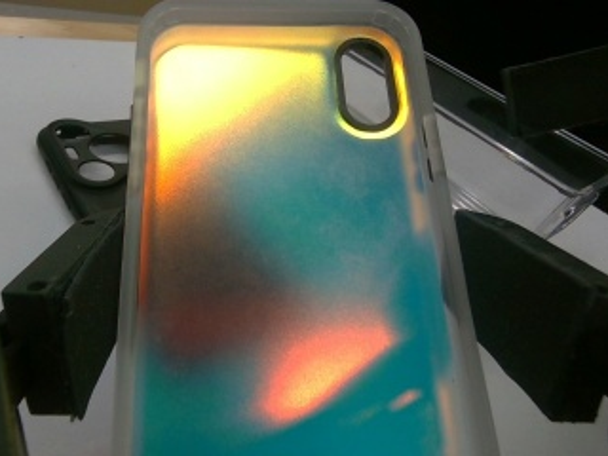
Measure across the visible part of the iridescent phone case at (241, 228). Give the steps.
True span ≈ 6.8 cm
Edge pixels: (126, 228), (453, 228)
Apparent span = 453 − 126 = 327 px
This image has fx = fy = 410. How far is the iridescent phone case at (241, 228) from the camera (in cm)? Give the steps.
Distance = focal length × true span / apparent span = 410 × 6.8 / 327 = 8.5 cm
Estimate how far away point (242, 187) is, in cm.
8.7
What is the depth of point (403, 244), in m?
0.085
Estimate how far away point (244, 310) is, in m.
0.081
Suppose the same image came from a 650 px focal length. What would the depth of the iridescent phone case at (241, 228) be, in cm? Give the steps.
Distance = focal length × true span / apparent span = 650 × 6.8 / 327 = 13.5 cm
